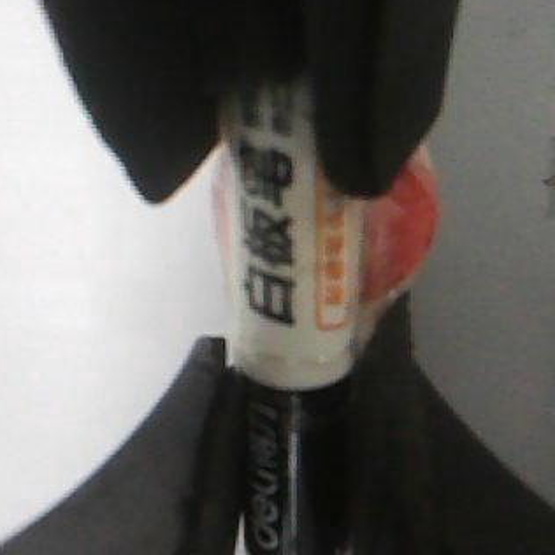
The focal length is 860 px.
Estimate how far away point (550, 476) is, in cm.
97.5
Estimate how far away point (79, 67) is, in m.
0.078
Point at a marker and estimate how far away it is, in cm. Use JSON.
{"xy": [292, 229], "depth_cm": 9.3}
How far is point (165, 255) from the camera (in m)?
0.338
